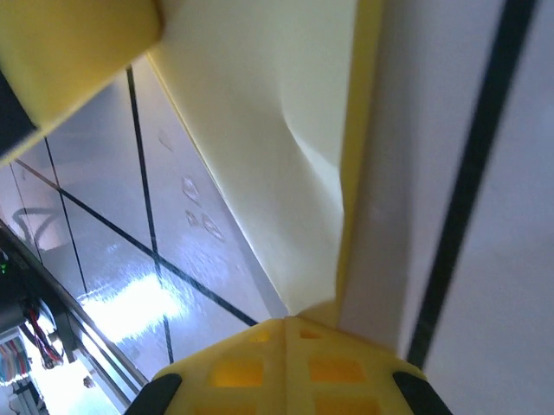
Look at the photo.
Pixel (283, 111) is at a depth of 0.07 meters.
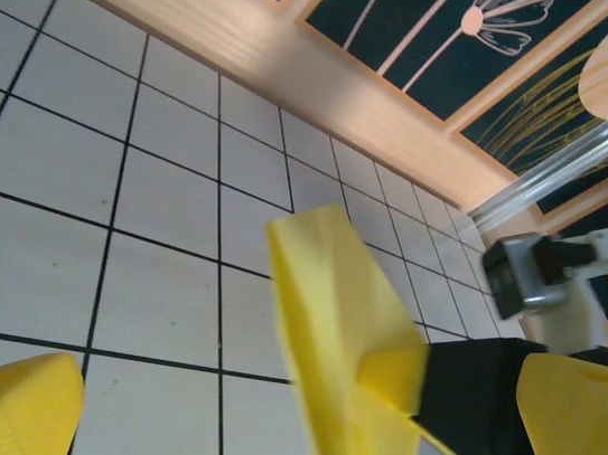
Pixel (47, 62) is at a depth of 0.39 meters.
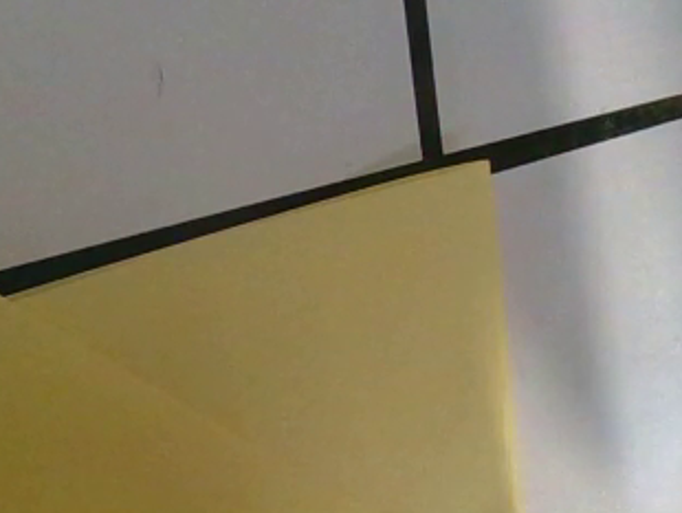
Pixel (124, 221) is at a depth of 0.08 meters.
